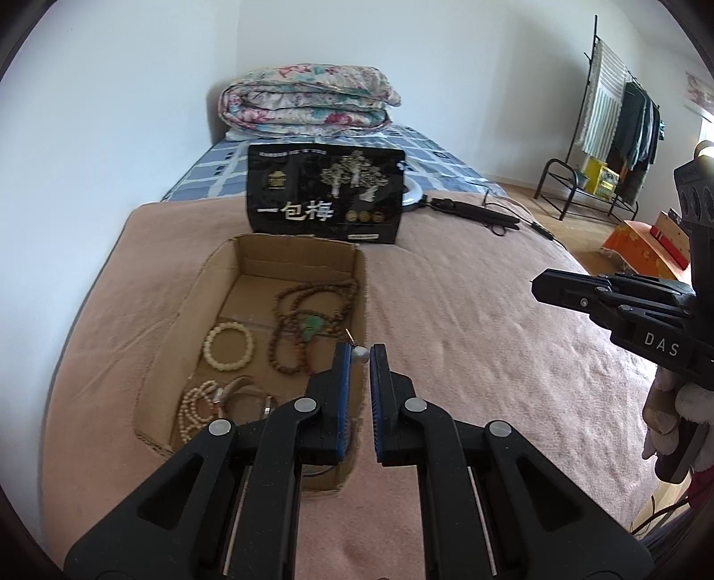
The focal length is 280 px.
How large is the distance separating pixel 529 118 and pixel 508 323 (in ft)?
6.783

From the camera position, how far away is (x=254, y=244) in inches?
12.68

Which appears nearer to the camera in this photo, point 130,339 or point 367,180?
point 130,339

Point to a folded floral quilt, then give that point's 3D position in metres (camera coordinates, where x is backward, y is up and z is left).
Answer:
[308, 105], at (-0.925, 0.698, 0.193)

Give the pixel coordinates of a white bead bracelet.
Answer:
[229,341]

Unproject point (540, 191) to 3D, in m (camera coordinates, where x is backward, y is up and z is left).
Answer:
(-1.717, 0.701, -1.425)

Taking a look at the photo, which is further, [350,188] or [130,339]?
[350,188]

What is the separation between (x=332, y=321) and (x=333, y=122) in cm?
98.6

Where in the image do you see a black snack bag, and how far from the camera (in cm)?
(326,199), 39.2 cm

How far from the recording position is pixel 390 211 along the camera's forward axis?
1.335 feet

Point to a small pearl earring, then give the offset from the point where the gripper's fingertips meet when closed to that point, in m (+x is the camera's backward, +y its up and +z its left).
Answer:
(359, 354), offset (-0.008, -0.002, -0.002)

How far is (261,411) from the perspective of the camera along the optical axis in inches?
8.64

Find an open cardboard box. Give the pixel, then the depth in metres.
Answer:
(250, 257), 0.333 metres

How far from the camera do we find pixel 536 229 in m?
0.569

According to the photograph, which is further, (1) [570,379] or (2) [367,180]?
(2) [367,180]

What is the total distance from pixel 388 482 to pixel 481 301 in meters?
0.269

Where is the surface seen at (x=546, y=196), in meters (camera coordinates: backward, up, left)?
(-1.779, 0.688, -1.534)

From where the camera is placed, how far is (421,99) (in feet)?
4.554

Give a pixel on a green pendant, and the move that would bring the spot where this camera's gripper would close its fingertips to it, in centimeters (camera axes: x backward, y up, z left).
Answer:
(313,326), offset (-16.2, -1.4, 4.7)

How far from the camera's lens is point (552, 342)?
0.309 m

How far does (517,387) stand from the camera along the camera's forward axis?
259 millimetres

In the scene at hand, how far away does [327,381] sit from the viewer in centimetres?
8.7

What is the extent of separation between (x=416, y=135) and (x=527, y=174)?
1.287 metres
